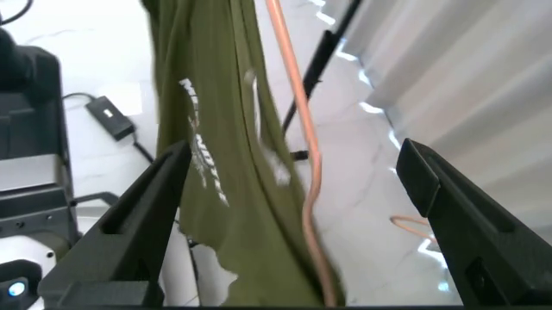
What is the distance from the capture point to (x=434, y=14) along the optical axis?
107.9cm

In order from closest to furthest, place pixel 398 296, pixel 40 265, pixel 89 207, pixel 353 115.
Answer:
1. pixel 40 265
2. pixel 89 207
3. pixel 398 296
4. pixel 353 115

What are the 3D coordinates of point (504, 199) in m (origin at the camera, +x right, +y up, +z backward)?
(0.845, -0.162, -1.007)

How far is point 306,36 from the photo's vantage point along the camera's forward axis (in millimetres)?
1666

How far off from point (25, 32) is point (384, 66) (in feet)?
5.643

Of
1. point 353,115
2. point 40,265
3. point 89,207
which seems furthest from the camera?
point 353,115

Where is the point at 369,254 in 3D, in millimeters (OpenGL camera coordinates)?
(414, -426, -1191)

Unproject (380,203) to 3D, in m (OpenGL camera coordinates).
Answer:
(0.506, -0.228, -1.308)

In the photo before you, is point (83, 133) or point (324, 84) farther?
point (324, 84)

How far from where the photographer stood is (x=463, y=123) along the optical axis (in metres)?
1.078

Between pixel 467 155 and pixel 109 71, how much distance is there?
160.5 cm

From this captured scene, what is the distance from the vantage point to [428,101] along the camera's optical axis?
1.242m

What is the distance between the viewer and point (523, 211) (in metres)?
0.930

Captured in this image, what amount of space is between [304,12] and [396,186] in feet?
3.914

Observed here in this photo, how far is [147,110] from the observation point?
49.46 inches

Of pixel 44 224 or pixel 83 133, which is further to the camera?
pixel 83 133

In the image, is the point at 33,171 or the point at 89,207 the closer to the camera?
the point at 33,171

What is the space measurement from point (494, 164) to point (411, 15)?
705 millimetres

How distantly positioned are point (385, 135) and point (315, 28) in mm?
783

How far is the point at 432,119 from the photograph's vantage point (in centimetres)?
124.0

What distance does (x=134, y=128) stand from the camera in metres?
1.205

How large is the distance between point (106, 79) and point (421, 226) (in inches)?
63.04

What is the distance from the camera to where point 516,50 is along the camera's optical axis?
877 mm
